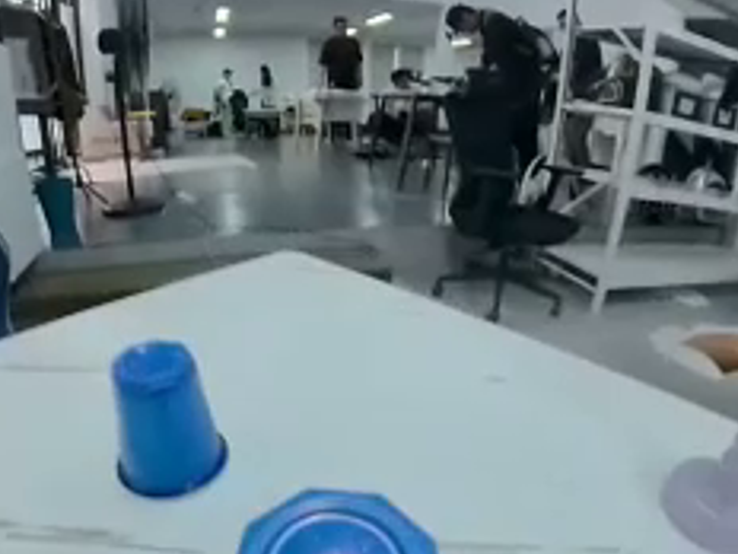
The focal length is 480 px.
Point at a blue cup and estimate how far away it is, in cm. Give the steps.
Pixel: (173, 453)
Edges: (163, 341), (174, 493)
Size in the image = √((174 − 163)² + (493 − 341)²) = 152 px
True size ≈ 9.2 cm
Depth = focal length × true size / size in the image = 480 × 9.2 / 152 = 29.1 cm
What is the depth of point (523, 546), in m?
0.25
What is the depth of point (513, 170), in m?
2.25
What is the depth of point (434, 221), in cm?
296.7
